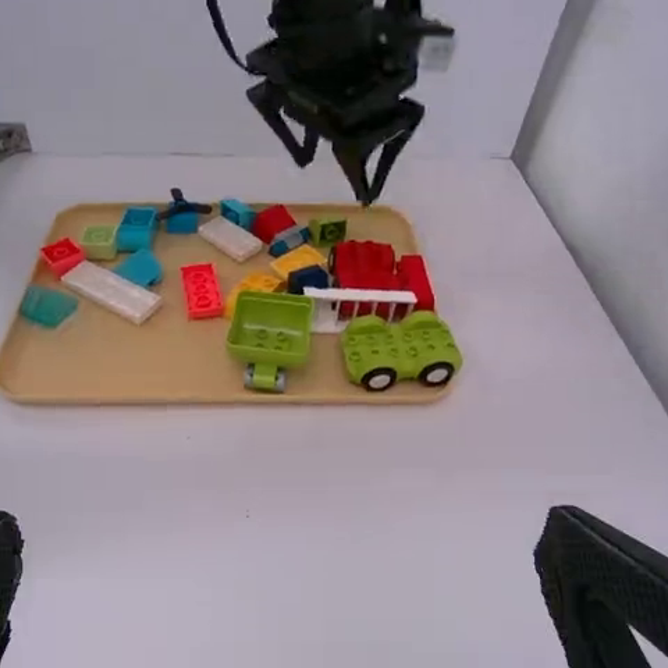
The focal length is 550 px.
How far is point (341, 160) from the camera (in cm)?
36.3
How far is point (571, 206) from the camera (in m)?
0.629
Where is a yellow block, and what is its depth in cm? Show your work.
Position in the image: (304, 256)
Edge pixels: (274, 271), (319, 252)
Apparent size = sqrt((319 - 274)^2 + (271 - 252)^2) = 49 px
True size: about 4.9 cm
Depth = focal length * true size / apparent size = 550 * 4.9 / 49 = 55.0 cm
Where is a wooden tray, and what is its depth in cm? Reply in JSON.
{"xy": [100, 358], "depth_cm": 46.2}
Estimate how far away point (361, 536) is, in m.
0.370
